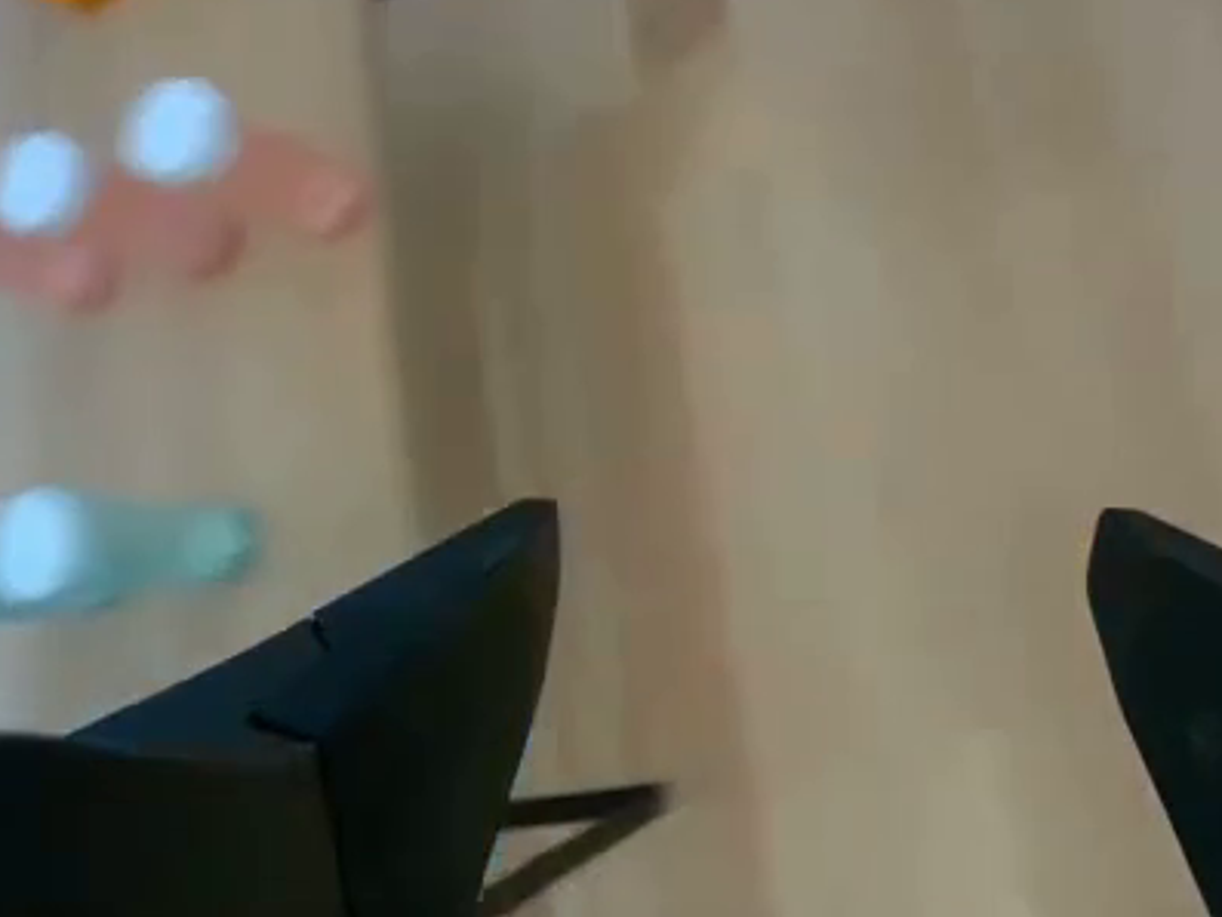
Would a ruler show the white cap at pixel <180, 127> as wider than 3 inches? Answer in JSON. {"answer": false}
camera to the white cap at pixel <180, 127> distance pls
(Unit: inches) Round it. Answer in JSON. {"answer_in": 10}
